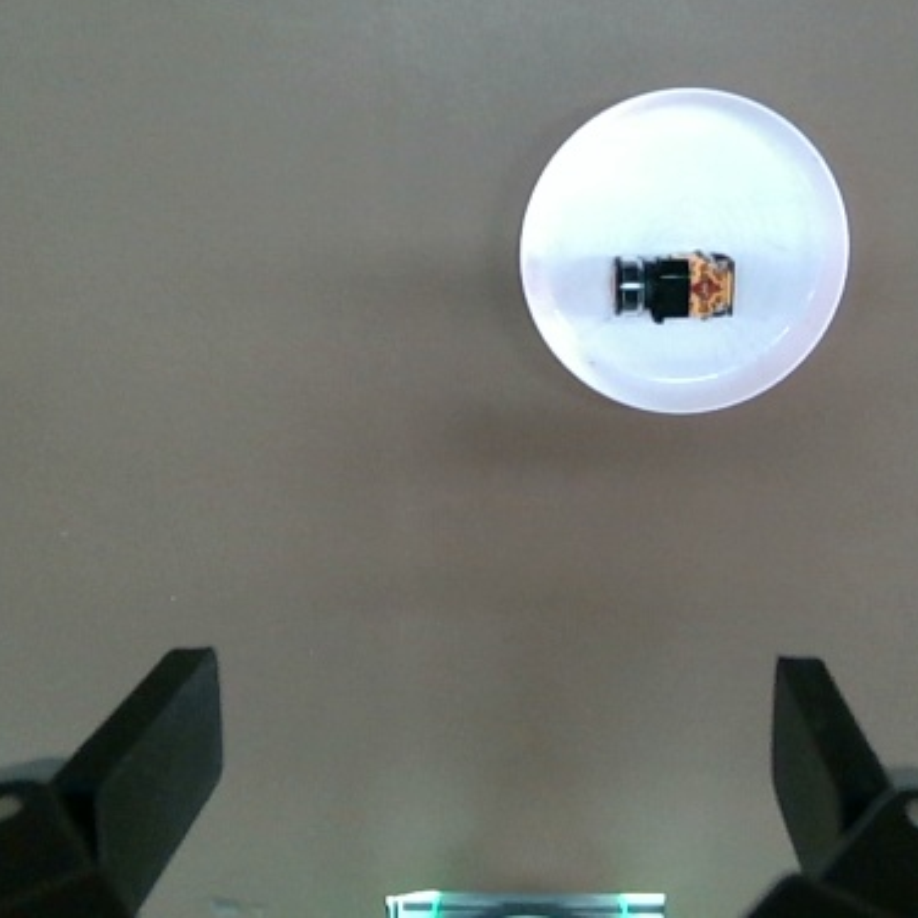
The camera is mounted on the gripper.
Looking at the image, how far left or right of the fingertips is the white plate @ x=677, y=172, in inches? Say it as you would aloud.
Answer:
right by three inches
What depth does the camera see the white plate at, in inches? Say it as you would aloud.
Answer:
twenty-one inches
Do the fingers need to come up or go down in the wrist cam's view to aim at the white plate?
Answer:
up
